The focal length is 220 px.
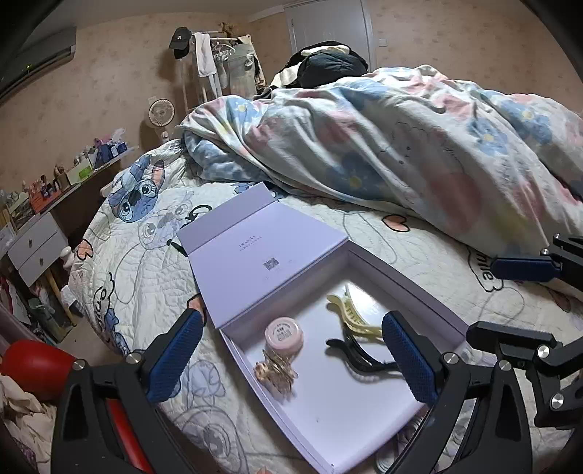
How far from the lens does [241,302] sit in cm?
27.6

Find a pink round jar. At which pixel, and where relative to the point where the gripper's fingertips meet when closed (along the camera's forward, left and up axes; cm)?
[284, 335], offset (13.8, 0.7, -7.8)

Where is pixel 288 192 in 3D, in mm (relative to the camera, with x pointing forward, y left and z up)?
(541, 6, 134)

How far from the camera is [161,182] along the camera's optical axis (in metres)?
0.619

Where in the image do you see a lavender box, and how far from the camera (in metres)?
(388, 275), 0.280 metres

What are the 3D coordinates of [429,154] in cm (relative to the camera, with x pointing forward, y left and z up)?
(32.4, -25.3, 16.9)

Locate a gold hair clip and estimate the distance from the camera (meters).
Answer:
[275, 372], 0.232 meters

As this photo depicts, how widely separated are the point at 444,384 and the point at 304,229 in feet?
1.053

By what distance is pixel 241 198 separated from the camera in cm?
46.8

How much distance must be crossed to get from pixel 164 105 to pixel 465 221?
1.866 metres

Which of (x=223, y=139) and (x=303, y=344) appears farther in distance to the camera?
(x=223, y=139)

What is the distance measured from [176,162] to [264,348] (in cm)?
67.4

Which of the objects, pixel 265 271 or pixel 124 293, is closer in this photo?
pixel 265 271

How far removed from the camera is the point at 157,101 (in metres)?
1.182

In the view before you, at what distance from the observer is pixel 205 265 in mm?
368

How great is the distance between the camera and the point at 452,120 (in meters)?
0.301

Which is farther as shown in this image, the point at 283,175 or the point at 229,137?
the point at 229,137

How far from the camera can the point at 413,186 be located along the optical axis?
14.50 inches

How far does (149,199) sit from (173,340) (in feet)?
2.191

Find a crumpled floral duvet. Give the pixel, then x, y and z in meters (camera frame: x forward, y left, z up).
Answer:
(401, 139), at (0.363, -0.217, 0.211)

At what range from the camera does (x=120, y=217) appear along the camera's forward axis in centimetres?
51.2
